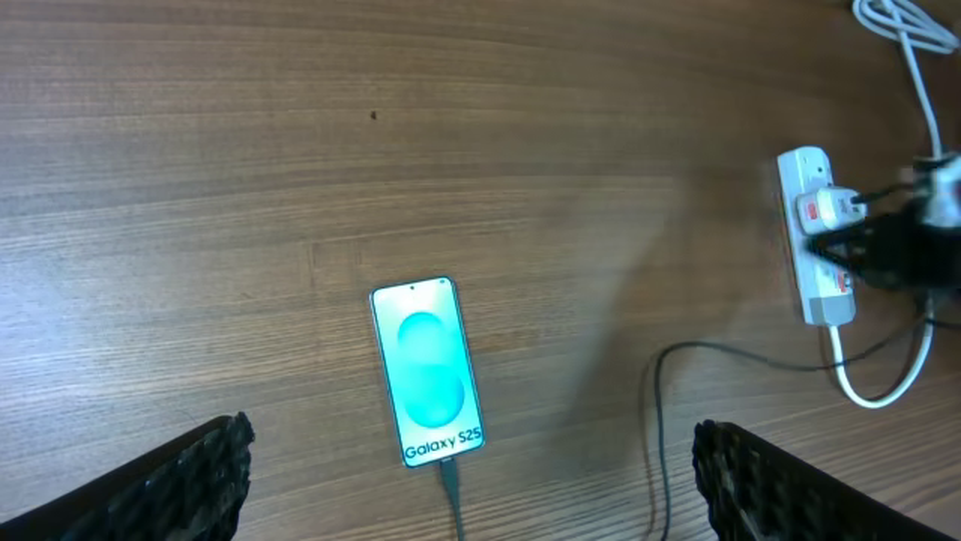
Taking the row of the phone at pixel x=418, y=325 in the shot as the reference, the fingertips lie below it.
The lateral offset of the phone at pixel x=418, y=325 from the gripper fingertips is 5.2 centimetres left.
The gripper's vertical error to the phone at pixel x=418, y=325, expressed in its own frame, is 14.3 centimetres down.
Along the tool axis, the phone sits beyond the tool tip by 26.9 centimetres.
